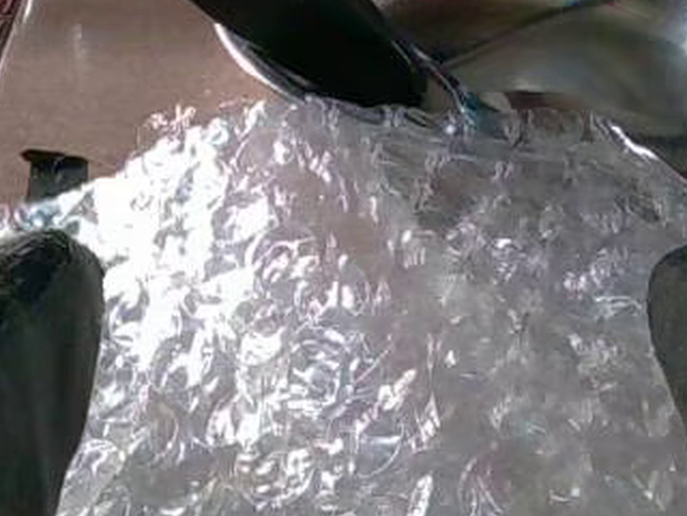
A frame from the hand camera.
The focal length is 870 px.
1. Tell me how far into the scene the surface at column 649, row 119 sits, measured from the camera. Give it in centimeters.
23.9
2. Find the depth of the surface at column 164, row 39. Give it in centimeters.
27.7
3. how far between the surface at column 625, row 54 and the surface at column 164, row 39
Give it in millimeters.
145
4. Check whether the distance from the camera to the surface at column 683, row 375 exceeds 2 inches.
yes
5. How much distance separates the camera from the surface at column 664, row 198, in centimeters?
14.0
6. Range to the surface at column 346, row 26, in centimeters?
18.7
